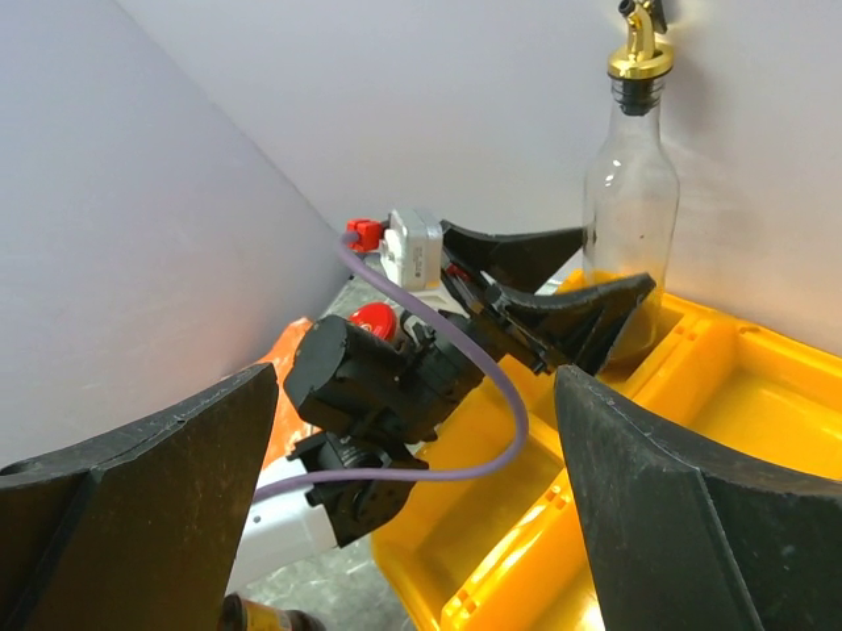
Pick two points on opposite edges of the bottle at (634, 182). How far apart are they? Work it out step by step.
Physical size ≈ 5.7 cm
Edge pixels: (586, 182), (678, 182)
Apparent size = 678 - 586 = 92 px
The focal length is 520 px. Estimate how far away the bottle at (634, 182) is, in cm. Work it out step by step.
Distance from the camera = focal length × physical size / apparent size = 520 × 5.7 / 92 = 32.2 cm
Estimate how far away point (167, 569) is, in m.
0.091
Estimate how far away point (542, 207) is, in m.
0.476
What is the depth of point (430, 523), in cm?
45.7
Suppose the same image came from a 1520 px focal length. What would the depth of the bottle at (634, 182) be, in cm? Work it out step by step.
Distance from the camera = focal length × physical size / apparent size = 1520 × 5.7 / 92 = 94.2 cm
